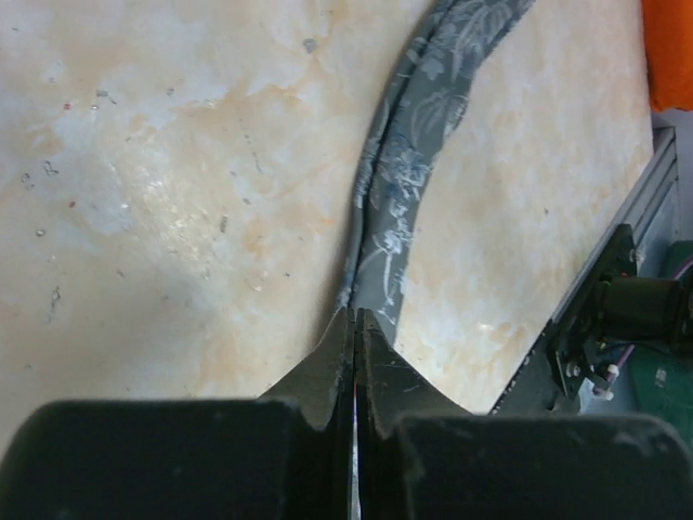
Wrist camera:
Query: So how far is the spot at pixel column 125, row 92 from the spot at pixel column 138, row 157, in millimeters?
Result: roughly 21 mm
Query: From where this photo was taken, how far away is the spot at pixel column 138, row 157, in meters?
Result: Its depth is about 0.156 m.
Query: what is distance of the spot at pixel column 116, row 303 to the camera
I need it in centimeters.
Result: 15.5 cm.
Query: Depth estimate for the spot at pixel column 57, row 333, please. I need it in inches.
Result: Looks like 5.7 in.
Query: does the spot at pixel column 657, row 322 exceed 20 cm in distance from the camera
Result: Yes.
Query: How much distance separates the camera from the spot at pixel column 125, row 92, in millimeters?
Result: Roughly 151 mm.
